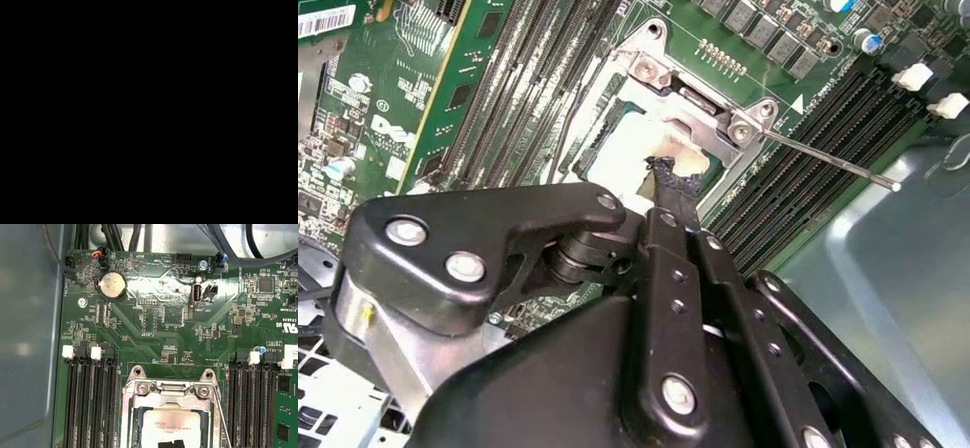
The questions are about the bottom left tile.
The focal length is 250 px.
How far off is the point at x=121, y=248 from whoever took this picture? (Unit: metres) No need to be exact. 0.22
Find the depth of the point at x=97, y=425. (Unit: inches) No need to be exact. 7
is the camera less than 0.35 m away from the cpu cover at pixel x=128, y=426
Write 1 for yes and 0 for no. 1
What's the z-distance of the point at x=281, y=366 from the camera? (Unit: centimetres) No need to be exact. 18
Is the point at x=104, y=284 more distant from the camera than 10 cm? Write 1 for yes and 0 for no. 1
